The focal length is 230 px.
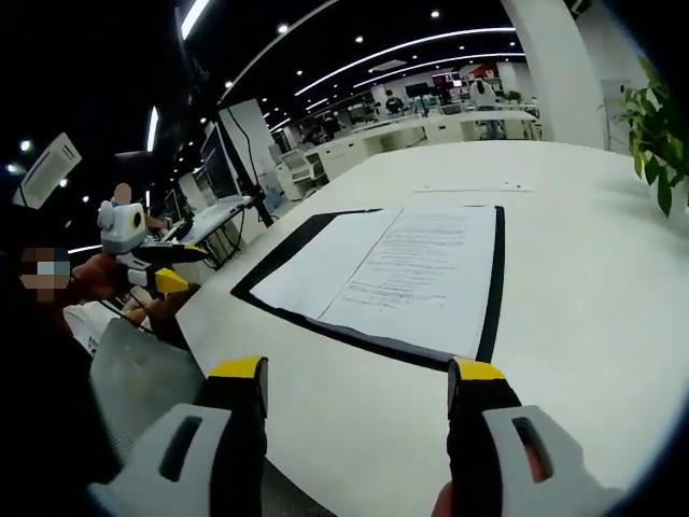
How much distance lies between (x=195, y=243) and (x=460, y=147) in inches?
39.97

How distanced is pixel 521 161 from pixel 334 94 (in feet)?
19.19

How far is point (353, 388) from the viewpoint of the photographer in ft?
0.65

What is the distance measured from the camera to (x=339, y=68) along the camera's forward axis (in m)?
3.83

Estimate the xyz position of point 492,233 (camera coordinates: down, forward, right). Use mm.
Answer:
(-45, 290, 206)

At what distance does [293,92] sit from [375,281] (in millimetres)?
5983

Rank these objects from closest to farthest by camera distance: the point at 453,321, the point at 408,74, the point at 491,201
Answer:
the point at 453,321, the point at 491,201, the point at 408,74

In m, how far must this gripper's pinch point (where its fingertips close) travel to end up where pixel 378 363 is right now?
0.10

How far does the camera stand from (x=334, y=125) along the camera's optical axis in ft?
14.52

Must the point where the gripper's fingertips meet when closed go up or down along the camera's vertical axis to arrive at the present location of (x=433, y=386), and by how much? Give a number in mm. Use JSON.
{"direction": "down", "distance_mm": 46}

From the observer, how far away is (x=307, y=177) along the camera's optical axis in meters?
3.15

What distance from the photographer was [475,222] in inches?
12.72

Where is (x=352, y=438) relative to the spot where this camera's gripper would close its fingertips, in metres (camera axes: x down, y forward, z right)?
(0.089, 0.028, -0.004)

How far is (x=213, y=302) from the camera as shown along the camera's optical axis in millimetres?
443

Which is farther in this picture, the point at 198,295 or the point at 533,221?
the point at 198,295

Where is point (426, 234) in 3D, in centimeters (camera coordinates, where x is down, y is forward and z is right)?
(-4.6, 34.2, 11.5)

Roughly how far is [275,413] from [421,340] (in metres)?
0.17

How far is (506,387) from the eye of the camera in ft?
0.21

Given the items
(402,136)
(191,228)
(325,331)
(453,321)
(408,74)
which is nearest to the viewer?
(453,321)

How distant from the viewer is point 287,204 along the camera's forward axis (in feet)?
12.22

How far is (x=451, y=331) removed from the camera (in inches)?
7.76

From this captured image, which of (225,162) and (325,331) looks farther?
(225,162)

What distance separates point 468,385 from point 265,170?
4.68 m

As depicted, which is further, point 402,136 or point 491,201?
point 402,136

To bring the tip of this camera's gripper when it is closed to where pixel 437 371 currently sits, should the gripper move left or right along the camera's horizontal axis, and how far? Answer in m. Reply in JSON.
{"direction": "right", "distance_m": 0.073}

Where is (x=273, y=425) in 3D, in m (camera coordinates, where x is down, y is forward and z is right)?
(0.167, 0.180, -0.081)

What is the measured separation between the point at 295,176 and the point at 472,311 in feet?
11.59
